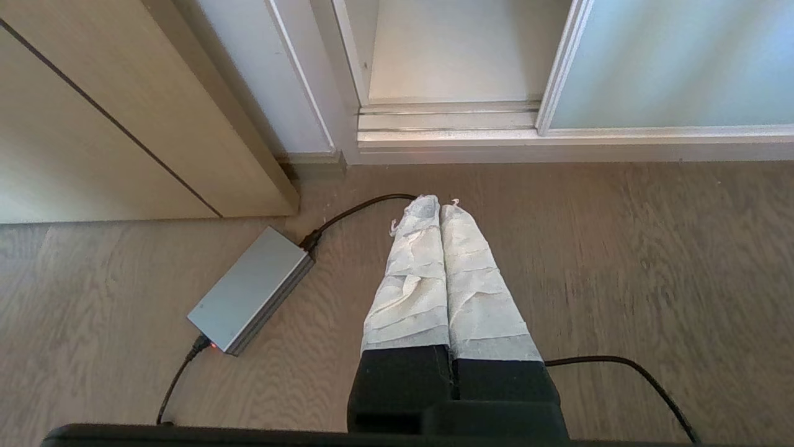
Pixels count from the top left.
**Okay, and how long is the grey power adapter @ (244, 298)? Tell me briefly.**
The estimated length of the grey power adapter @ (244, 298) is 0.206 m.

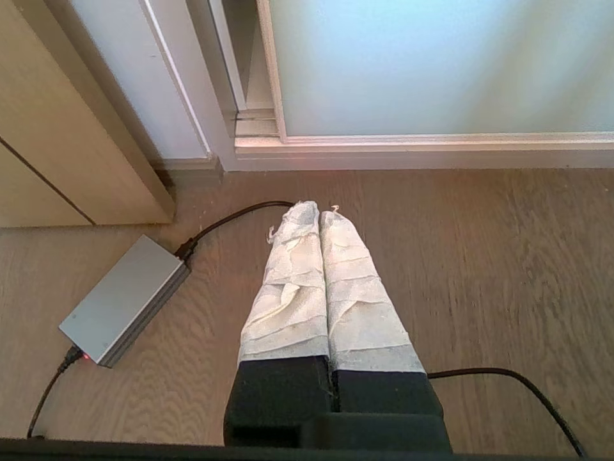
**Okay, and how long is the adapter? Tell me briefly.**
The estimated length of the adapter is 0.204 m.

